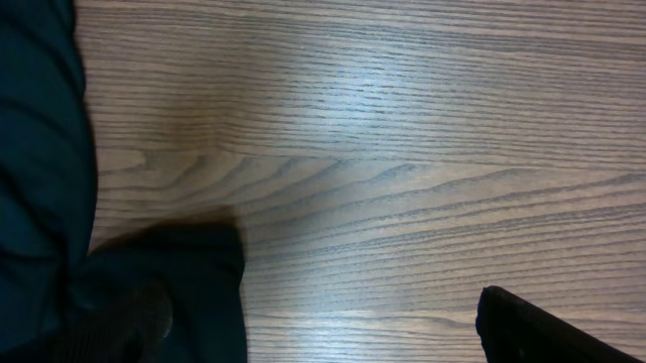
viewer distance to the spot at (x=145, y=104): 214 mm
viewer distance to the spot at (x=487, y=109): 236 mm
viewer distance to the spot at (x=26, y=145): 199 mm
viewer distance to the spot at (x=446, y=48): 224 mm
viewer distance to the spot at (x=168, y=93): 214 mm
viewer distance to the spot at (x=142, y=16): 203 mm
